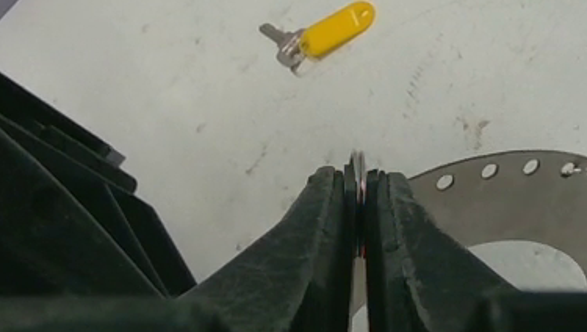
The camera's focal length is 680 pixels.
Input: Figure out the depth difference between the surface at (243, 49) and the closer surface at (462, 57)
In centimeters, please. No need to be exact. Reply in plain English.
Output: About 11 centimeters.
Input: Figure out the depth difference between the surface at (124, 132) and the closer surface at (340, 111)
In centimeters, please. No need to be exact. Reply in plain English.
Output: About 12 centimeters.
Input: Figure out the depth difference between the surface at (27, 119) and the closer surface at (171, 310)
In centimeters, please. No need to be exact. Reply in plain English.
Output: About 16 centimeters.
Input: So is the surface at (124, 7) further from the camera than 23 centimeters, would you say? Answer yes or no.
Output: Yes
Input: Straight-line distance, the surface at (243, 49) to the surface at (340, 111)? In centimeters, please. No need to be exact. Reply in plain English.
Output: Approximately 11 centimeters.
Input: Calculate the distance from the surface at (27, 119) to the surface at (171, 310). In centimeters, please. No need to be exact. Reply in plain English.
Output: roughly 18 centimeters
